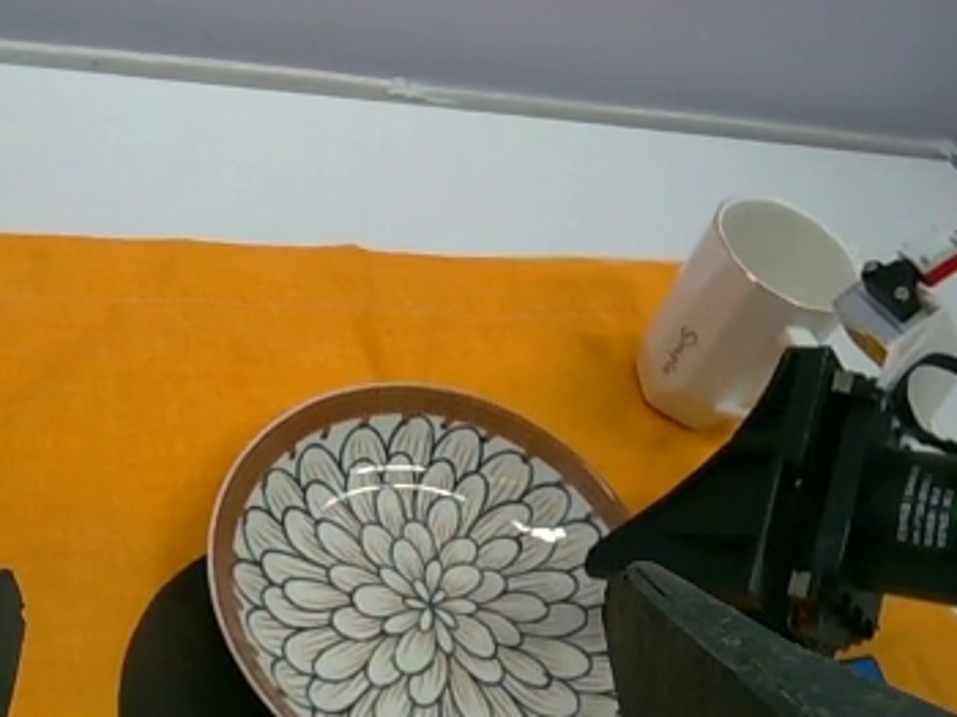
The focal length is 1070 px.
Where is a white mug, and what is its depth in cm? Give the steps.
Position in the image: (758, 288)
Edge pixels: (681, 422), (808, 220)
Size in pixels = √((808 − 681)² + (422 − 220)²) = 239 px
Real size ≈ 12.4 cm
Depth = focal length × real size / size in pixels = 1070 × 12.4 / 239 = 55.5 cm
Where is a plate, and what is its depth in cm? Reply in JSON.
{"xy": [406, 532], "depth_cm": 49.5}
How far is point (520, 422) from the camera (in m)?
0.517
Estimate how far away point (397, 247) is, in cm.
62.3
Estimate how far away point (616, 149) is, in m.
0.757
